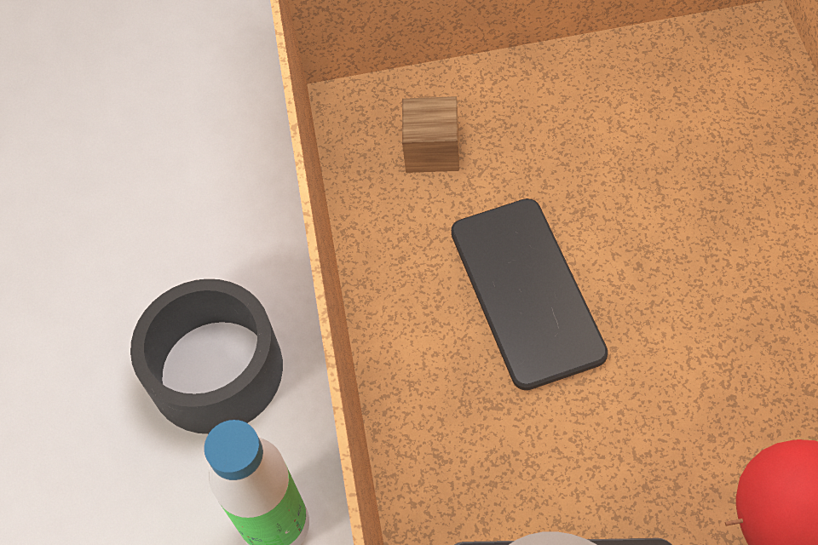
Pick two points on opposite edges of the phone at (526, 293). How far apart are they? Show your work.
Actual size ≈ 6.9 cm
Edges: (483, 312), (572, 275)
Size in the image = √((572 − 483)² + (312 − 275)²) = 96 px
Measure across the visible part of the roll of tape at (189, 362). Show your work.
Actual size ≈ 9.2 cm
Edges: (141, 381), (273, 330)
Size in the image = √((273 − 141)² + (381 − 330)²) = 142 px
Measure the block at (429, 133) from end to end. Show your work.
Actual size ≈ 5.5 cm
Edges: (429, 97), (431, 171)
Size in the image = √((431 − 429)² + (171 − 97)²) = 74 px
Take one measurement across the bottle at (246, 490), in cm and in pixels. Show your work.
Actual size ≈ 4.3 cm
Edges: (220, 504), (288, 469)
Size in the image = √((288 − 220)² + (504 − 469)²) = 76 px
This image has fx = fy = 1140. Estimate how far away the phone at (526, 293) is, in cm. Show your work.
Depth = focal length × actual size ÷ size in the image = 1140 × 6.9 ÷ 96 = 81.9 cm
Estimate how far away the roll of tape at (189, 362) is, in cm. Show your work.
Depth = focal length × actual size ÷ size in the image = 1140 × 9.2 ÷ 142 = 73.9 cm
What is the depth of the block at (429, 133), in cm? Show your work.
Depth = focal length × actual size ÷ size in the image = 1140 × 5.5 ÷ 74 = 84.7 cm
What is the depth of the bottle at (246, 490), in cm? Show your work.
Depth = focal length × actual size ÷ size in the image = 1140 × 4.3 ÷ 76 = 64.5 cm
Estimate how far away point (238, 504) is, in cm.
64.1
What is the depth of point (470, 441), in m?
0.76
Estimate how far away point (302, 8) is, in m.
0.84
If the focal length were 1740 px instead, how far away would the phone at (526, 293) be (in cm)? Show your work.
Depth = focal length × actual size ÷ size in the image = 1740 × 6.9 ÷ 96 = 125.1 cm
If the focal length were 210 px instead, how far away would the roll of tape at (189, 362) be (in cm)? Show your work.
Depth = focal length × actual size ÷ size in the image = 210 × 9.2 ÷ 142 = 13.6 cm
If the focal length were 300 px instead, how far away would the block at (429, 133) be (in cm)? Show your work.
Depth = focal length × actual size ÷ size in the image = 300 × 5.5 ÷ 74 = 22.3 cm
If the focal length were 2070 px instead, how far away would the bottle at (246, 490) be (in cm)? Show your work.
Depth = focal length × actual size ÷ size in the image = 2070 × 4.3 ÷ 76 = 117.1 cm
